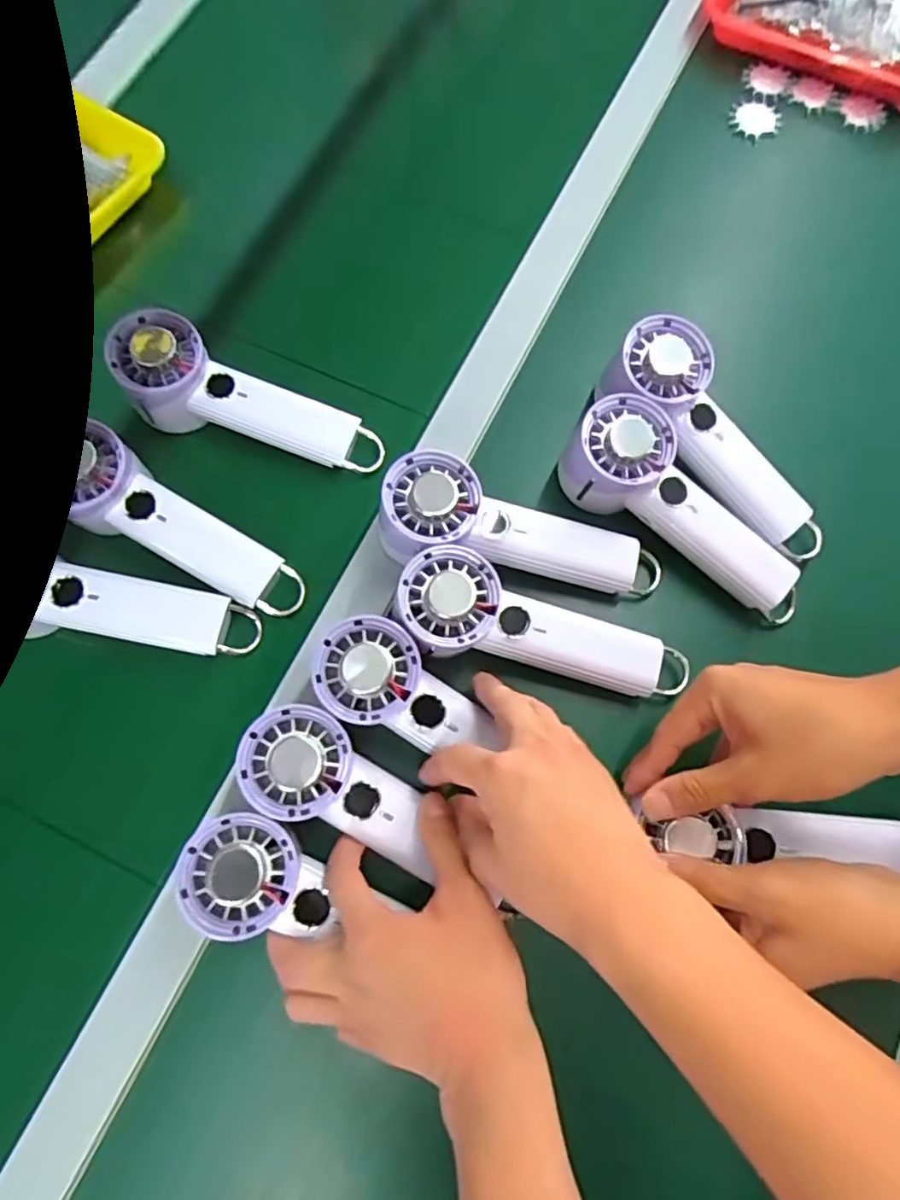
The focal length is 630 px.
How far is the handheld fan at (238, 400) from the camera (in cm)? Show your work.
Edges: (113, 324), (373, 473)
Real span: about 22.4 cm
Apparent span = sqrt((373 - 113)^2 + (473 - 324)^2) = 300 px
Distance = focal length * real span / apparent span = 630 * 22.4 / 300 = 47.0 cm
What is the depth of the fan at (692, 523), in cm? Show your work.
Edges: (572, 436), (800, 573)
Real span: about 18.2 cm
Apparent span = sqrt((800 - 572)^2 + (573 - 436)^2) = 266 px
Distance = focal length * real span / apparent span = 630 * 18.2 / 266 = 43.1 cm
